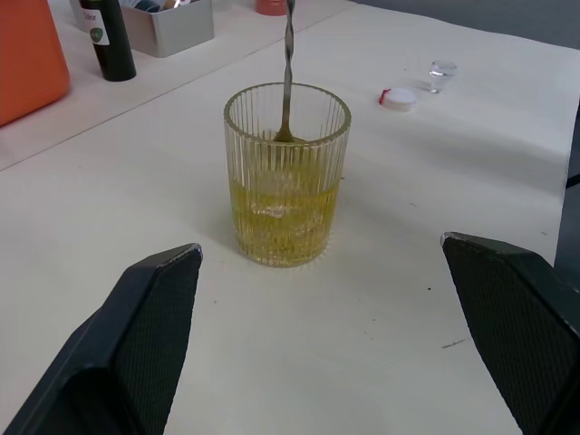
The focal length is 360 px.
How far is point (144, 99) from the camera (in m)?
0.38
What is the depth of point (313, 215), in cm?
21.3
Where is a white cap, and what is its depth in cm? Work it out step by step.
Position in the image: (397, 99)
Edges: (380, 99), (417, 99)
Size in the image = 417 - 380 = 37 px
Physical size ~ 4.1 cm
Distance from the camera = focal length * physical size / size in the image = 360 * 4.1 / 37 = 39.9 cm
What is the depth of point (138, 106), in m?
0.37
